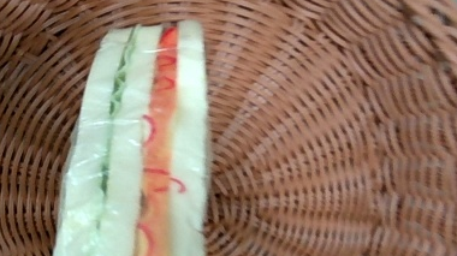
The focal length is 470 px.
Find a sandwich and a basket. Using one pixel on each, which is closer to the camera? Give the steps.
Sandwich: at (141, 225), depth ≈ 15.3 cm
Basket: at (371, 70), depth ≈ 22.8 cm
Comparison: 15.3 < 22.8
Closer to the camera: sandwich
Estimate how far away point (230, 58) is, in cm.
23.0
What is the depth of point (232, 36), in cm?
22.9
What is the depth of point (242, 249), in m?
0.25
